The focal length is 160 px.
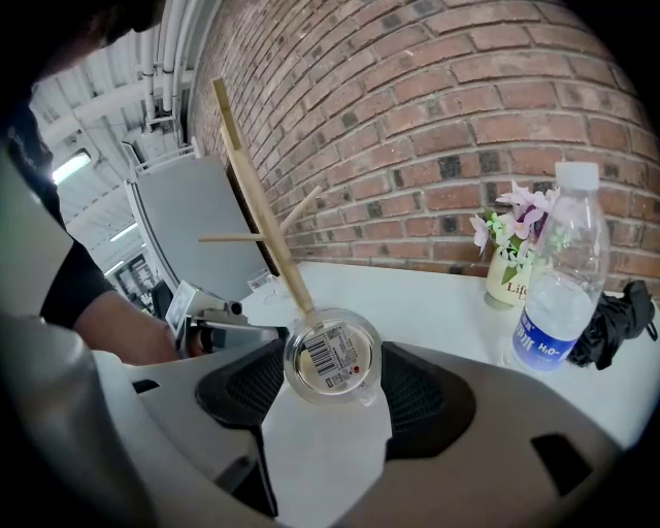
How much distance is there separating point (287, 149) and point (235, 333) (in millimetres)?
576

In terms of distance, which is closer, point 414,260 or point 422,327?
point 422,327

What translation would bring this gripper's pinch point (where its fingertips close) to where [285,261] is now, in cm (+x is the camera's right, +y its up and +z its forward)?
(-4.4, 5.7, 5.8)

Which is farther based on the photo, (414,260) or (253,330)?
(414,260)

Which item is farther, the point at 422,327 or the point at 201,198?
the point at 201,198

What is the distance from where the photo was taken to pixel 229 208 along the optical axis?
776 millimetres

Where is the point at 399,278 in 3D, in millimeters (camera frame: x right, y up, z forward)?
(173, -35, 380)

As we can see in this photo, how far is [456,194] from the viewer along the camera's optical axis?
24.5 centimetres

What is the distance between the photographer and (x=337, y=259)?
59.3cm

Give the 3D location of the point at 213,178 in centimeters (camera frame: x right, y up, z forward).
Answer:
(-66.8, 48.9, 69.2)

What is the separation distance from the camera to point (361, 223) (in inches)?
17.24

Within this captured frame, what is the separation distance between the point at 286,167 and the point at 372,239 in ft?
1.361

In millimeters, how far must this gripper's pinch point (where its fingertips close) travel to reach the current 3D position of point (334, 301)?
295

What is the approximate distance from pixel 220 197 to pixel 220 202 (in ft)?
0.100

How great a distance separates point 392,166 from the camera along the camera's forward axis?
0.301 metres

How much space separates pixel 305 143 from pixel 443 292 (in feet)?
1.786

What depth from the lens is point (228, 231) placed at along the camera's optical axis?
785mm

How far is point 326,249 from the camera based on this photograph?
60.6 cm

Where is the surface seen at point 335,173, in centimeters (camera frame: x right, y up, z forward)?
(1.0, 25.9, 40.4)

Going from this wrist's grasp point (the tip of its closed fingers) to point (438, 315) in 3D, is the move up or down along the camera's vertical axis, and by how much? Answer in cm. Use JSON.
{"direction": "down", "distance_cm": 3.7}

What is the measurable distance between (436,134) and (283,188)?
0.553 meters

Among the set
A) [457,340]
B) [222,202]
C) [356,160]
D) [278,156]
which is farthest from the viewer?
[222,202]

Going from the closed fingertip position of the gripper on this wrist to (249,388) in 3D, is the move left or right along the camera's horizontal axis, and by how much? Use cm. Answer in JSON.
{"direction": "left", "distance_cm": 3.0}

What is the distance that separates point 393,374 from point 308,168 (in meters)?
0.541

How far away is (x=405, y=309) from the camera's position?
28.7cm

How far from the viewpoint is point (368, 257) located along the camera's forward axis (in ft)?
1.590

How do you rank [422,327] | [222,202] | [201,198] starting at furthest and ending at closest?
1. [222,202]
2. [201,198]
3. [422,327]
